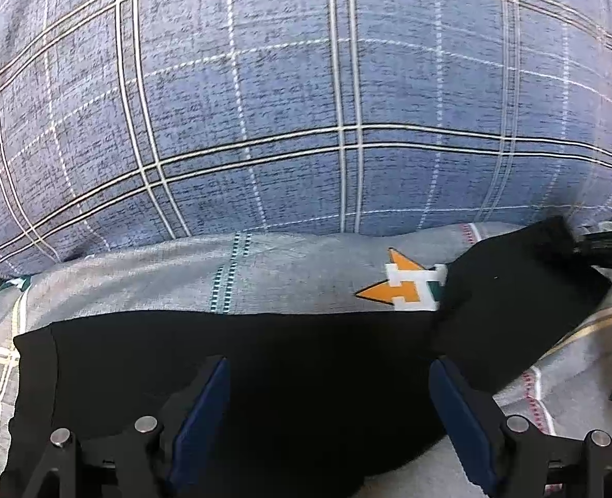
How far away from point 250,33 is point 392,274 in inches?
8.34

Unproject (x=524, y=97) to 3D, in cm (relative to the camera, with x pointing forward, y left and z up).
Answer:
(21.2, -19.2, 14.3)

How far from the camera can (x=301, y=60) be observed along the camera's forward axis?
0.191 meters

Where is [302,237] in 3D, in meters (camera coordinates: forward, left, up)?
(0.276, 0.003, 0.010)

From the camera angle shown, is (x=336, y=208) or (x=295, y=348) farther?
(x=336, y=208)

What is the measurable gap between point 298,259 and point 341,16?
19.1 centimetres

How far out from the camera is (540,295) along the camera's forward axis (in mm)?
212

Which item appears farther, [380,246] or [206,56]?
[380,246]

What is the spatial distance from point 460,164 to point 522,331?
149mm

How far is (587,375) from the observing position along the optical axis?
0.558 ft

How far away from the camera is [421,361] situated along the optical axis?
0.192 meters

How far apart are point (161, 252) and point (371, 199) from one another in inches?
7.28

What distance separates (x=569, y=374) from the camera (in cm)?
17.3

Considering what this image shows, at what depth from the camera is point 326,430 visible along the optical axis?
0.164 m

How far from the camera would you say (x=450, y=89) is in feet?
0.689

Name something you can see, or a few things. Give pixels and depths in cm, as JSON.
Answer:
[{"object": "big blue plaid pillow", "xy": [310, 92], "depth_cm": 20.4}, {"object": "grey sheet", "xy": [310, 273], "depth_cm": 24.8}, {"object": "black fabric pants", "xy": [238, 367], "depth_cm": 18.8}]

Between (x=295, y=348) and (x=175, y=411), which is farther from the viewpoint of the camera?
(x=295, y=348)

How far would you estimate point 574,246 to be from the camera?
8.56 inches
